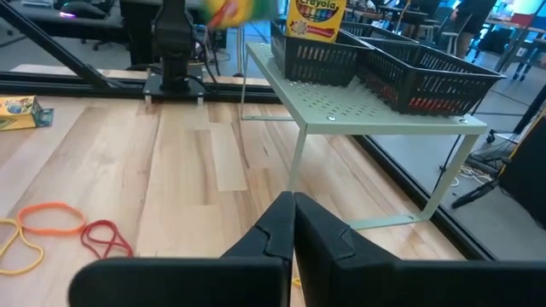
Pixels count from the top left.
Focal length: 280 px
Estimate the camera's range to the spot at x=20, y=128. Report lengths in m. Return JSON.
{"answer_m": 0.440}
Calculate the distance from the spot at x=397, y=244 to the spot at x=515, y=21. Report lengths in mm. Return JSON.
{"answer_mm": 6081}
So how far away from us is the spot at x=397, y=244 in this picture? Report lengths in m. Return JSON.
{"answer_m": 0.348}
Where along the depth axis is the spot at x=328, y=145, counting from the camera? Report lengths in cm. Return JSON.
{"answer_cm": 54.3}
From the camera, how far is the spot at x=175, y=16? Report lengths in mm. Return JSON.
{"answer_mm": 510}
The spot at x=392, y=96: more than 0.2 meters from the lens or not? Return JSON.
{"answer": true}
